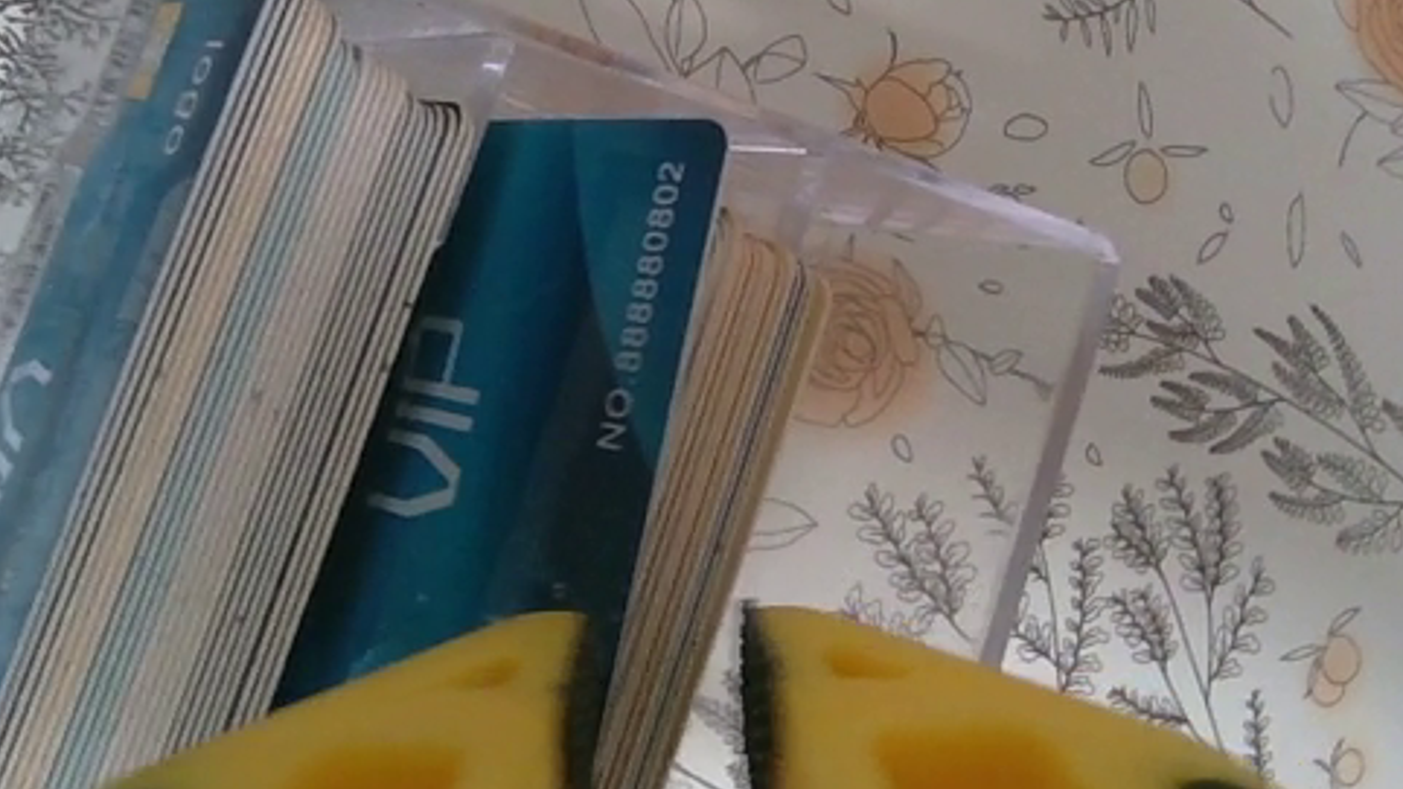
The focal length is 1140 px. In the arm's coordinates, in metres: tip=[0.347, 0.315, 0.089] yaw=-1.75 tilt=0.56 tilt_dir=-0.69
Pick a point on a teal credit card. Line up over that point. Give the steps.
Teal credit card: at (502, 499)
Where the gripper would land: (655, 648)
Gap right in the image ≈ -0.013 m
Gap up in the image ≈ 0.013 m
Image right, in the arm's axes = (cos(yaw), sin(yaw)) = (cos(-1.75), sin(-1.75)) = (-0.178, -0.984)
Image up, in the arm's axes = (-sin(yaw), cos(yaw)) = (0.984, -0.178)
Move = gap right × image right + gap up × image up = -0.013 × (-0.178, -0.984) + 0.013 × (0.984, -0.178) = (0.015, 0.010) m
New position = tip + move = (0.347, 0.315) + (0.015, 0.010) = (0.362, 0.325) m
Length of the move = √(0.015² + 0.010²) = 0.018 m
Already lined up (within 0.02 m)? 0.018 < 0.02, so yes
